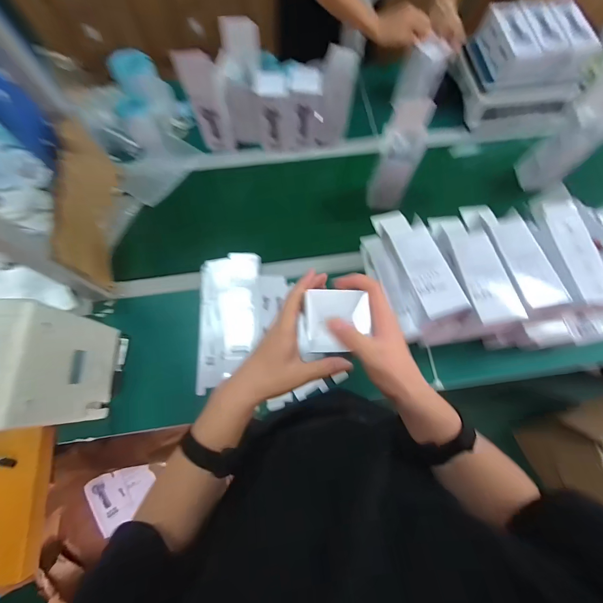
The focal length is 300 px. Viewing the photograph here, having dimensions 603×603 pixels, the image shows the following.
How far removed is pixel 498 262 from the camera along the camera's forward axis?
50.5 cm

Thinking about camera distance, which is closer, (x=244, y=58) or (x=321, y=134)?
(x=244, y=58)

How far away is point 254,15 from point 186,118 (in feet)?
1.994

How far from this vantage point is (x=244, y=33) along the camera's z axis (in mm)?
646

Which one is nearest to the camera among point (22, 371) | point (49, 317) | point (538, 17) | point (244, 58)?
point (22, 371)

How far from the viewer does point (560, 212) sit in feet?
1.817

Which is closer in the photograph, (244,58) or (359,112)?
(244,58)

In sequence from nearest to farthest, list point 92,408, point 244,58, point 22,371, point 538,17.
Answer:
point 22,371
point 92,408
point 244,58
point 538,17

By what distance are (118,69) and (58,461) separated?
1.228 meters

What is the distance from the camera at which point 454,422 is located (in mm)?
329

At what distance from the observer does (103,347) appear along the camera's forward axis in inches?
24.20

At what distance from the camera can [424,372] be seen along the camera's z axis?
66.5cm

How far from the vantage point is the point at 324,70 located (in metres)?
0.704

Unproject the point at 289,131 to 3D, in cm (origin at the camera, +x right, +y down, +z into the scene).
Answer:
(-3.1, -43.5, 76.7)

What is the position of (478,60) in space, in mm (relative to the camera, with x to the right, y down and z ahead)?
(470, -640, 796)

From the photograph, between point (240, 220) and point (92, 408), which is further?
point (240, 220)

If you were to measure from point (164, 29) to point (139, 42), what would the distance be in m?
0.112

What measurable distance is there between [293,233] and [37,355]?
0.629 metres

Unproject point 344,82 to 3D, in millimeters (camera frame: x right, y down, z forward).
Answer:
(102, -516, 705)

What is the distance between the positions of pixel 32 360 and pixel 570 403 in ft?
6.962

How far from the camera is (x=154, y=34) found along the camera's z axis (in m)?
1.138

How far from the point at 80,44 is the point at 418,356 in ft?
5.225

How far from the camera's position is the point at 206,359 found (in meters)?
0.658
